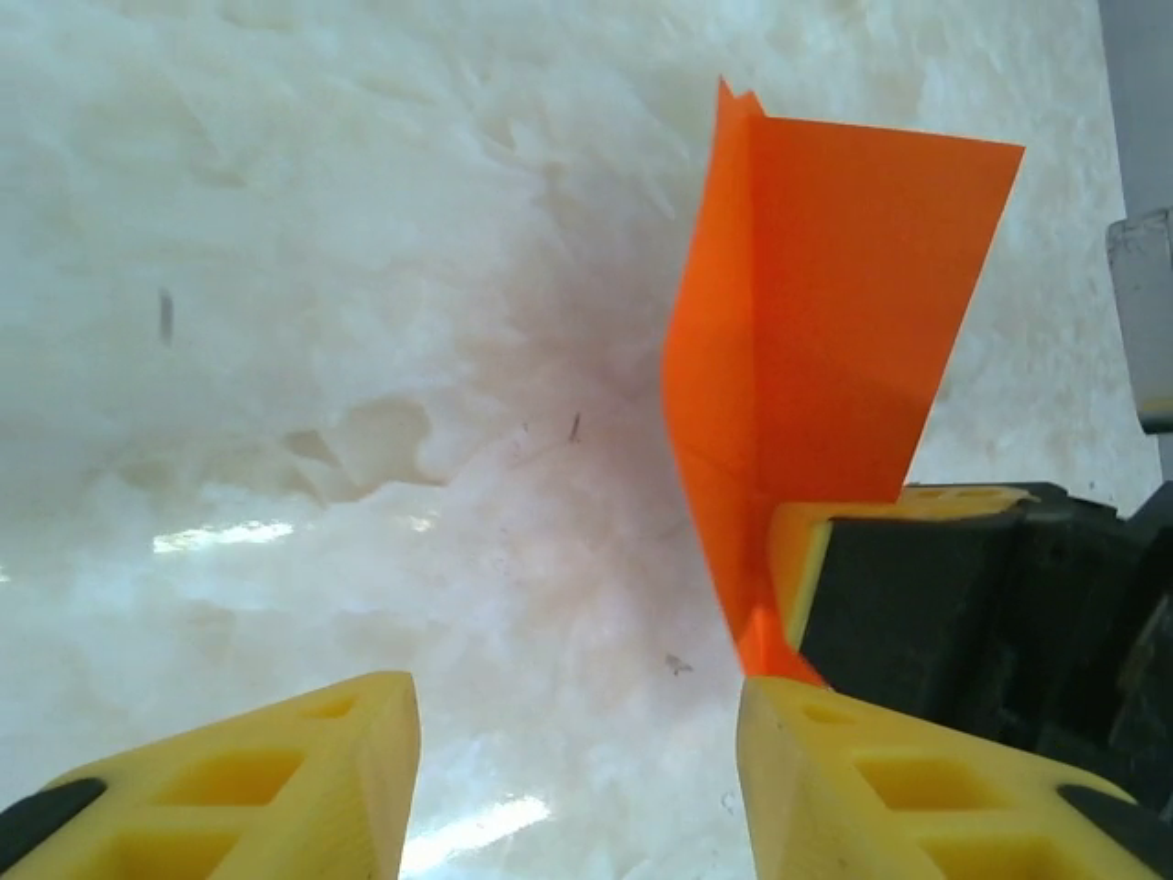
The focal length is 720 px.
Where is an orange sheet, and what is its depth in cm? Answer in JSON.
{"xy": [840, 239], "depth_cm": 16.8}
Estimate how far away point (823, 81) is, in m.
0.329
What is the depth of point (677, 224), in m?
0.267
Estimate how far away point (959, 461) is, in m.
0.364
